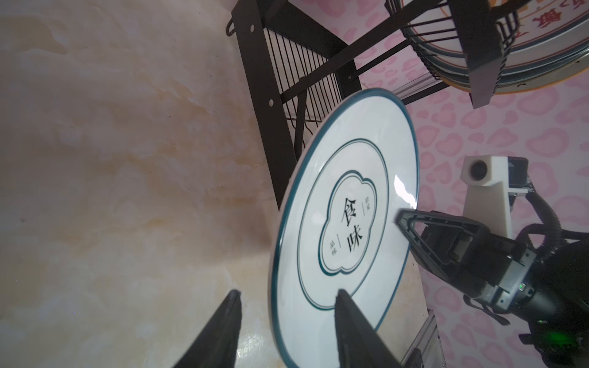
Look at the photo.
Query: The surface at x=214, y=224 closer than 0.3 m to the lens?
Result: yes
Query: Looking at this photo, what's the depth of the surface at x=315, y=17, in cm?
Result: 46.7 cm
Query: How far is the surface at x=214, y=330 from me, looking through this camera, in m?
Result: 0.069 m
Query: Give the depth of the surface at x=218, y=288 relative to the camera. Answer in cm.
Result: 22.6 cm
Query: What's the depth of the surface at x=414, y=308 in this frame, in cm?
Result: 58.9 cm
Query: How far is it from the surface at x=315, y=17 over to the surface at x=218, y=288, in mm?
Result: 539 mm
